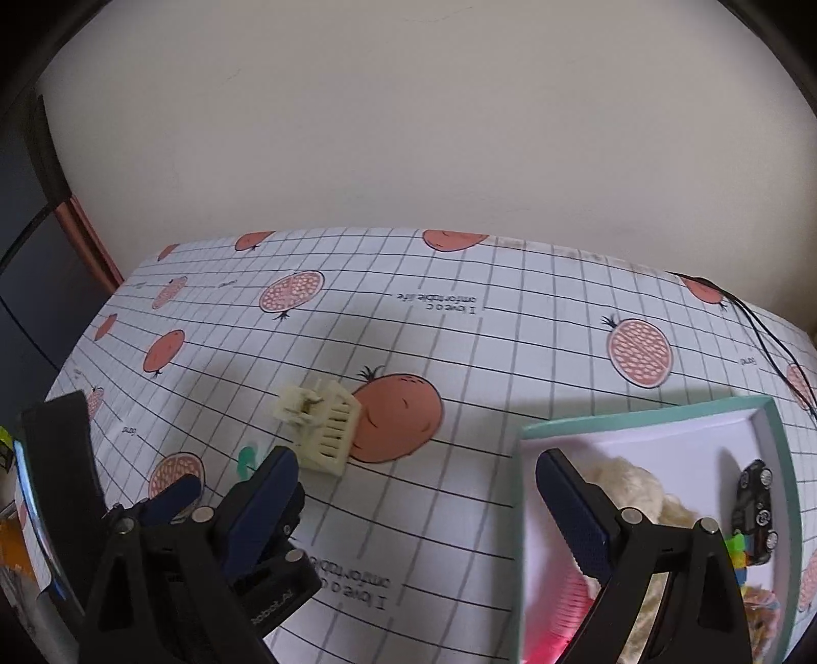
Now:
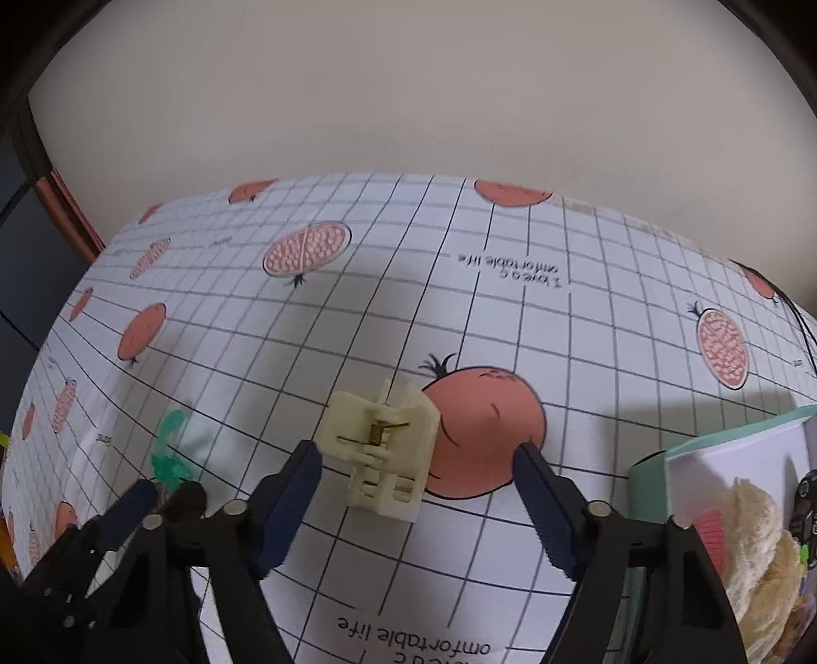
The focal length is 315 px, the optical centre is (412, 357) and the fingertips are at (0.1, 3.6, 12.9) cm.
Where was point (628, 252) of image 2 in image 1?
[549, 278]
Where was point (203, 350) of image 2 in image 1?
[212, 365]
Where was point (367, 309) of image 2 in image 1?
[327, 336]
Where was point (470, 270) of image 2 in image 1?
[405, 305]
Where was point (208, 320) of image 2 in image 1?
[217, 344]
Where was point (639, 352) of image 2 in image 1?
[538, 360]
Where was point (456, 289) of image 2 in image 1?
[391, 320]
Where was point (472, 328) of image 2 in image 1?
[398, 347]
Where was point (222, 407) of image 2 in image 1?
[224, 404]
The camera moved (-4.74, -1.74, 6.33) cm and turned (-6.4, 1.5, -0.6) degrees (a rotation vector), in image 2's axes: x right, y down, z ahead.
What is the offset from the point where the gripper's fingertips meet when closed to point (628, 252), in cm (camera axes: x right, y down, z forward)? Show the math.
Match in image 1: (549, 278)
Lens distortion: too large to triangulate
Depth by eye ≈ 19.4 cm
Right of the camera ≈ 17.0 cm
Down from the camera ≈ -8.3 cm
From the fingertips = (right, down, depth) - fingertips = (17.0, -8.3, 19.4) - (0.1, 3.6, 12.9) = (16.9, -11.9, 6.5) cm
Would closing now pinch that exact spot? no
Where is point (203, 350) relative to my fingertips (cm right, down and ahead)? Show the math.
Match in image 1: (212, 365)
Lens distortion: too large to triangulate
Depth by eye ≈ 17.0 cm
Right of the camera ≈ -13.5 cm
Down from the camera ≈ -0.4 cm
From the fingertips = (right, down, depth) - fingertips = (-13.5, -0.4, 17.0) - (0.1, 3.6, 12.9) = (-13.6, -4.0, 4.1) cm
Would closing now pinch that exact spot? no
